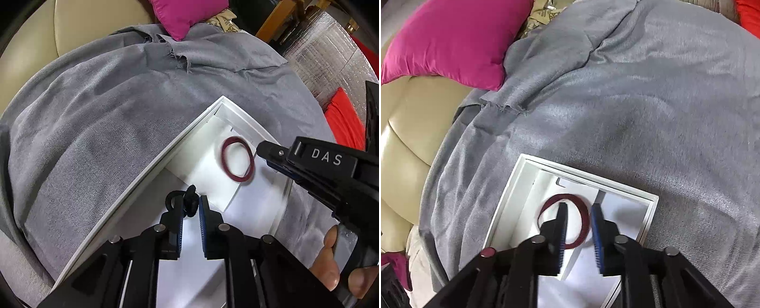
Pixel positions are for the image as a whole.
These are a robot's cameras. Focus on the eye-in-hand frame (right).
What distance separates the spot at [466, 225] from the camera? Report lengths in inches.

8.4 in

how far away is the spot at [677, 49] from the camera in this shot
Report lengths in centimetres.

22.2 cm

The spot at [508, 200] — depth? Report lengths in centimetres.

15.9 cm

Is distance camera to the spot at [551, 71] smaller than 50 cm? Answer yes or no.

yes

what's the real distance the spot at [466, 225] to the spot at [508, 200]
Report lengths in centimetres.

13.6 cm

